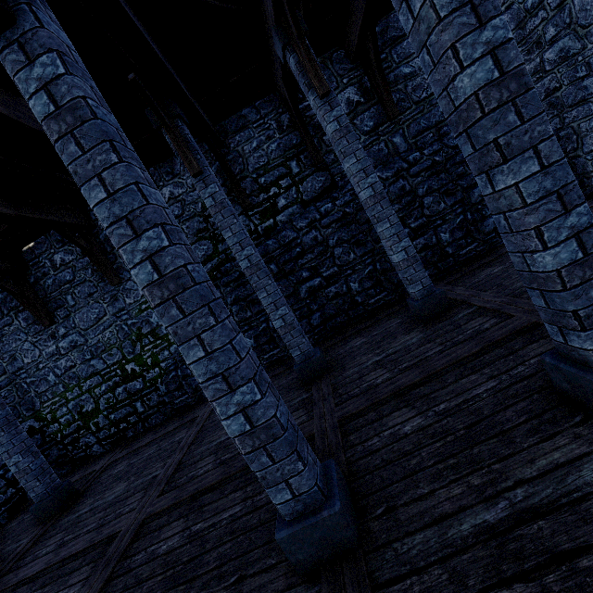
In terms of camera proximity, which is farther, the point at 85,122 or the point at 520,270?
the point at 520,270

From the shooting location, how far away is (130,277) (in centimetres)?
798

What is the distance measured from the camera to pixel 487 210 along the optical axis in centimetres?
687

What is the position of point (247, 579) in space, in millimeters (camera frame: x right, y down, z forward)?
(-393, 2284, 2393)

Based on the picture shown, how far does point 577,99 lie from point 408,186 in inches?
139

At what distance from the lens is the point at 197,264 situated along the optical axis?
220 centimetres

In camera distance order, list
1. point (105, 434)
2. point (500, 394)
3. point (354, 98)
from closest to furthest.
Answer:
point (500, 394) < point (354, 98) < point (105, 434)

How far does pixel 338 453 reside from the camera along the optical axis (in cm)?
317

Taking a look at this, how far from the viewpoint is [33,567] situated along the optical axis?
173 inches

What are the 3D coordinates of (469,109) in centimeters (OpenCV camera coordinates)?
(109, -117, 186)

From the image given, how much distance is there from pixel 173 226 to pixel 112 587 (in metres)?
3.87

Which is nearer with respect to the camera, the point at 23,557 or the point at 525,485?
the point at 525,485

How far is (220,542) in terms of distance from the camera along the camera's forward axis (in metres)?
2.94

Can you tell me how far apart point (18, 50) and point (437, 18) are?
8.43ft

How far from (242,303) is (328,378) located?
349 cm

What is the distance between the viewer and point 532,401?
8.32 feet

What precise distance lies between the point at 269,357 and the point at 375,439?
4.79 metres

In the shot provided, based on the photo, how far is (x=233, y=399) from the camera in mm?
2078

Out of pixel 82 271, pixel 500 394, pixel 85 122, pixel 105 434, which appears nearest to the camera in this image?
pixel 85 122

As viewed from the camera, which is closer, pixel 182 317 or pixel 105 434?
pixel 182 317

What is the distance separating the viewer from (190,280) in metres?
2.01

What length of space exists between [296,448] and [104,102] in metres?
2.85

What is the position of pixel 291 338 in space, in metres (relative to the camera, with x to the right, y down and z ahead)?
(-0.09, 0.77, 5.39)
